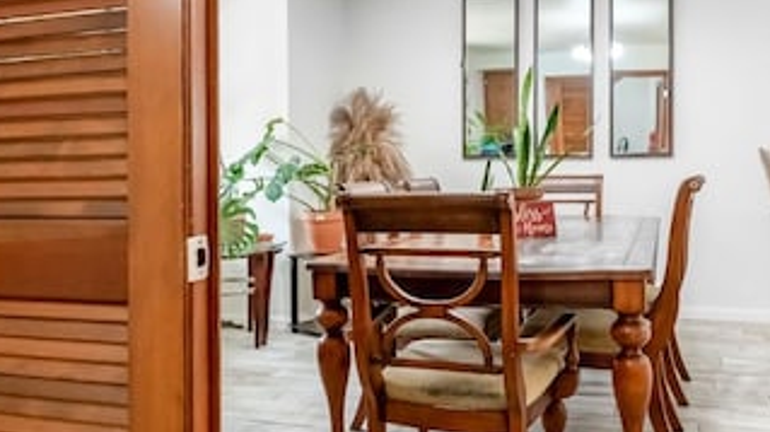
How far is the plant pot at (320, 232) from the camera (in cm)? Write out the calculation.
Opposite edges: (323, 209), (323, 255)
True size ~ 28.3 cm
Size in pixels = 255 - 209 = 46 px
Focal length ~ 680 px
Depth = focal length * true size / size in pixels = 680 * 28.3 / 46 = 418.3 cm
